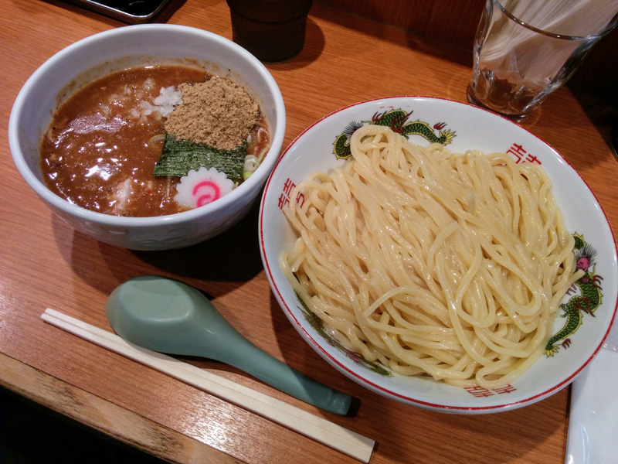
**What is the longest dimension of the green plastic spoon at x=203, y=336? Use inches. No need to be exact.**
approximately 6 in

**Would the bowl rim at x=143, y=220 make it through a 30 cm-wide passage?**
yes

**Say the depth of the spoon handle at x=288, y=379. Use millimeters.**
approximately 350 mm

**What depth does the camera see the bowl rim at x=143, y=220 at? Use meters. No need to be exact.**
approximately 0.32 m

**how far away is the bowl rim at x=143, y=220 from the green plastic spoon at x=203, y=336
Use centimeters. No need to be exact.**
approximately 8 cm

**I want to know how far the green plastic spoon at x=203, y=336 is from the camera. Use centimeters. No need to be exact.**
approximately 35 cm

